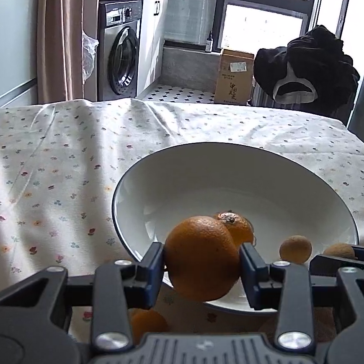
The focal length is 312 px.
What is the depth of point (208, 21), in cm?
259.3
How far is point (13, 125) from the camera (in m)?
0.390
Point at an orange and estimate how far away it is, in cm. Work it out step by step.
Location: (202, 257)
Endpoints: (194, 216), (208, 300)
Span in pixels = sqrt((208 - 194)**2 + (300 - 216)**2) = 85 px
Real span ~ 3.8 cm
Distance from the camera = focal length * real span / span in pixels = 312 * 3.8 / 85 = 13.9 cm
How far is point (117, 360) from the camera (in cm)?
5.2
